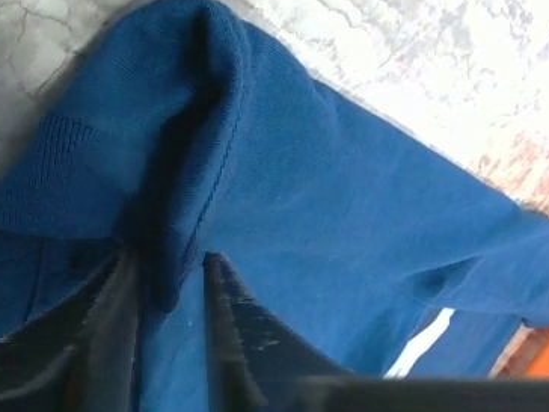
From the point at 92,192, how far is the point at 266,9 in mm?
63

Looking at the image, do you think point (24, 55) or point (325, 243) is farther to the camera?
point (325, 243)

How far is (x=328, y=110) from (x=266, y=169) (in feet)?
0.09

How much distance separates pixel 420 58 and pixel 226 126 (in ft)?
0.34

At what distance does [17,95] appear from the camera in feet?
0.36

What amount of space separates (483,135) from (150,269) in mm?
204

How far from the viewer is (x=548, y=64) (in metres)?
0.31

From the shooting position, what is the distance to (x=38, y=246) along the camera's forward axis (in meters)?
0.13

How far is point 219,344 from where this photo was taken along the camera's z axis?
8.9 centimetres

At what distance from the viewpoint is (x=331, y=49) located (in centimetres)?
17.6

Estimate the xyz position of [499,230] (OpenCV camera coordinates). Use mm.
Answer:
(128, 14, 358)

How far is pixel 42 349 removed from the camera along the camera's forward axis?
8.0 cm

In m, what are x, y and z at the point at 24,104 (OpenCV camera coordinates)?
(-0.050, -0.020, 0.113)

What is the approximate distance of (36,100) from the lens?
0.11 metres

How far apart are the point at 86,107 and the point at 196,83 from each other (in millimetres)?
28

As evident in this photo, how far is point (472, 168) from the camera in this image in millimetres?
313

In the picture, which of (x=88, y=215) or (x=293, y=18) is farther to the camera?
(x=293, y=18)

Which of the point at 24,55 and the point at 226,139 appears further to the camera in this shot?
the point at 226,139

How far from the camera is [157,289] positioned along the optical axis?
15.5 centimetres

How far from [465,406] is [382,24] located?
170 mm

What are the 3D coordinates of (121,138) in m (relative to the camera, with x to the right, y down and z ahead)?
(-0.034, -0.015, 0.126)

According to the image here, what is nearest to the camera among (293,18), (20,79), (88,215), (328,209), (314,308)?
(20,79)

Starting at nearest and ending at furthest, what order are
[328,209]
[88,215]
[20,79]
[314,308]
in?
[20,79], [88,215], [328,209], [314,308]
